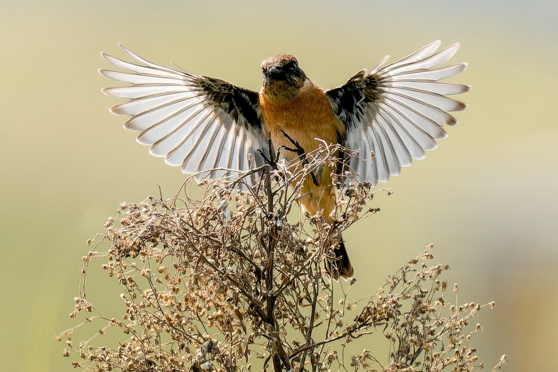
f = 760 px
Lengthwise, the bird at [291, 115] comes in at around 18.5 cm.
